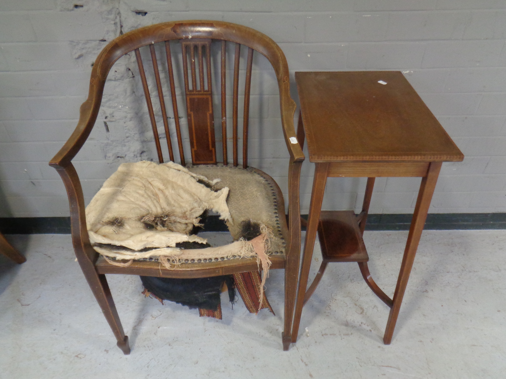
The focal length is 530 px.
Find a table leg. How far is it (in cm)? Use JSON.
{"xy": [412, 243], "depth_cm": 152.2}
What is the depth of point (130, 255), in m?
1.473
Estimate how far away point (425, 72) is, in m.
1.792
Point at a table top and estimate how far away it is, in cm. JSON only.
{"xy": [369, 119], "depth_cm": 146.1}
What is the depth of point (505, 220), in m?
2.179
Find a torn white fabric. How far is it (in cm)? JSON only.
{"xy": [151, 206], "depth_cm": 161.7}
